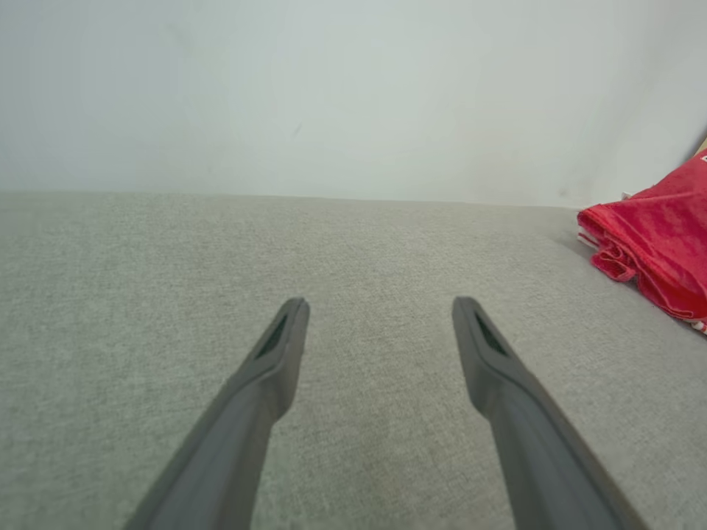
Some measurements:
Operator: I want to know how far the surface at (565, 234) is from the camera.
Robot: 39.4 centimeters.
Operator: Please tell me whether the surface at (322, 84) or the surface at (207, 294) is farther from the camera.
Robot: The farther one is the surface at (322, 84).
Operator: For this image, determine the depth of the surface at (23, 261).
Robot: Maybe 17.2 centimeters.
